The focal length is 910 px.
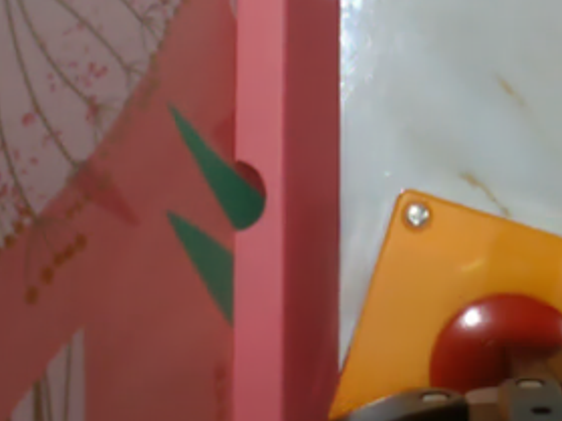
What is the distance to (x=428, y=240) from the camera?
0.243 m

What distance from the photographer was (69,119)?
0.227m

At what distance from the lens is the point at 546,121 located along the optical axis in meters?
0.301

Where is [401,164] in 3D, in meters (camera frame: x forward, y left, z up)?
(0.307, -0.041, 0.016)

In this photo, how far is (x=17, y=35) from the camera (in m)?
0.212

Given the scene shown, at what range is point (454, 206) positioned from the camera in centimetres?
24.3

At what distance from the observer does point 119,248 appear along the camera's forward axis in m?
0.243

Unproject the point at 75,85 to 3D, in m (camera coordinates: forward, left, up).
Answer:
(0.228, 0.050, 0.031)

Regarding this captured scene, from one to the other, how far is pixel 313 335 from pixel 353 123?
72 mm

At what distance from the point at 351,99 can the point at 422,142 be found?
2.8cm

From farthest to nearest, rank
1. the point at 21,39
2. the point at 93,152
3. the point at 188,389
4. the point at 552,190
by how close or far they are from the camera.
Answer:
the point at 552,190, the point at 188,389, the point at 93,152, the point at 21,39

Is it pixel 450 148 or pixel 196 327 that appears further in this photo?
pixel 450 148

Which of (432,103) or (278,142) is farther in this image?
(432,103)

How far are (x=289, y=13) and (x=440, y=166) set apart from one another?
0.073m

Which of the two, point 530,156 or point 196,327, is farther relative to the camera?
point 530,156

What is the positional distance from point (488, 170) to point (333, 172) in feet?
0.173

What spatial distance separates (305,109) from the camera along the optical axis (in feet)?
0.960

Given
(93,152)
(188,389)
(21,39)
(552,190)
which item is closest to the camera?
(21,39)

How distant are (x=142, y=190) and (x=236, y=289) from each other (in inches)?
2.09

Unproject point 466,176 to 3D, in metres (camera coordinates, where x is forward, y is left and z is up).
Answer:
(0.304, -0.063, 0.011)

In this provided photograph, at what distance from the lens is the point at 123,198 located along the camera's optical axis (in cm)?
24.4

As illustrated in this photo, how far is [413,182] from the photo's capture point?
1.005ft

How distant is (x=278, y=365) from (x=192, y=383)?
0.028 metres
